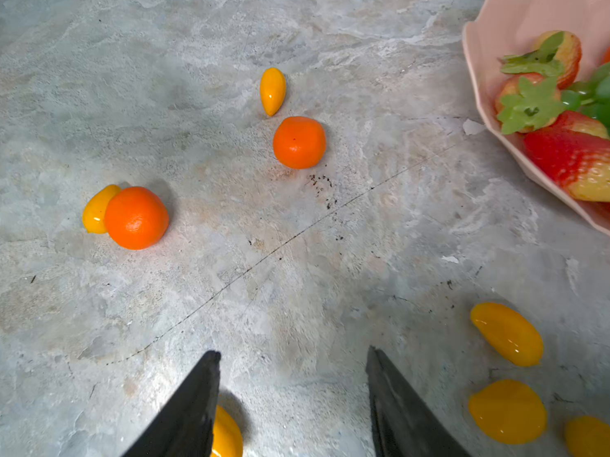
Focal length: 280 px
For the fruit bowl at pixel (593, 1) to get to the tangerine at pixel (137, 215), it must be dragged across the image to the left.
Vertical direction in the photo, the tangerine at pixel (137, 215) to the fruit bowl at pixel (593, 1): up.
